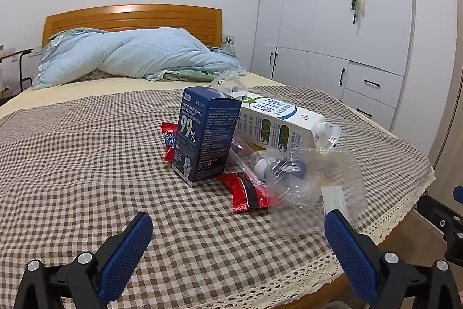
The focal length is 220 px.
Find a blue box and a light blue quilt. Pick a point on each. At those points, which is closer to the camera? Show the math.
Blue box: pixel (208, 116), depth: about 29.3 cm
Light blue quilt: pixel (160, 53), depth: about 109.8 cm
Depths: 29.3 < 109.8
Closer: blue box
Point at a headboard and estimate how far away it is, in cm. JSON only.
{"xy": [202, 22], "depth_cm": 180.4}
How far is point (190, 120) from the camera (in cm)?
30.9
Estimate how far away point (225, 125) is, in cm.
31.9
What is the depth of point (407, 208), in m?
0.346
